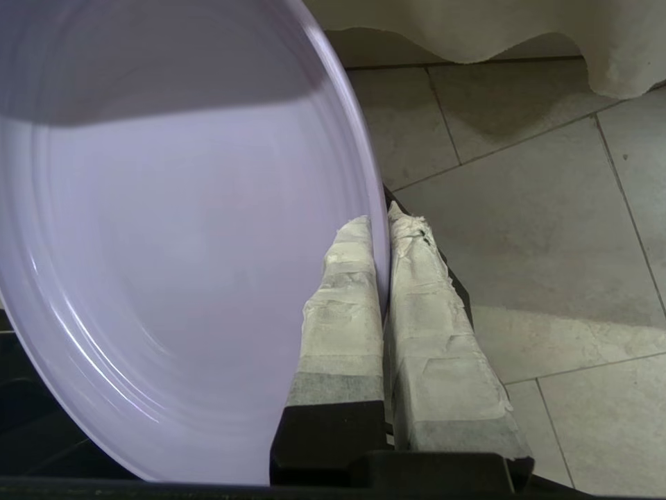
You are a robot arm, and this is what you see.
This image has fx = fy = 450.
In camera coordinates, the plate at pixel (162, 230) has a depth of 7.6 in.
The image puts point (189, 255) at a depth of 7.5 in.
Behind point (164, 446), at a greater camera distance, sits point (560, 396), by 17.2 in.
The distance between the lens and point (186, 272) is 7.6 in.
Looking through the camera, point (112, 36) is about 6.8 in away.
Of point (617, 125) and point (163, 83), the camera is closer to point (163, 83).
